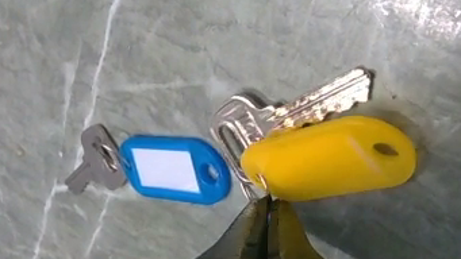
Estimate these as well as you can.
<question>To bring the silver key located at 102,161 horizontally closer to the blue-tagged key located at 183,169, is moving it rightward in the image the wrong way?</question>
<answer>no</answer>
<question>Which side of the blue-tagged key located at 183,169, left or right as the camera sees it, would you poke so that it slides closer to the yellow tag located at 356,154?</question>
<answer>left</answer>
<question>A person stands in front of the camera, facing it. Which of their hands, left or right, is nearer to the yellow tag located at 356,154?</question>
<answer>left</answer>
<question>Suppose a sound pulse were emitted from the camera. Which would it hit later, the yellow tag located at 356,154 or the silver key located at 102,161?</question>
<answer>the silver key</answer>
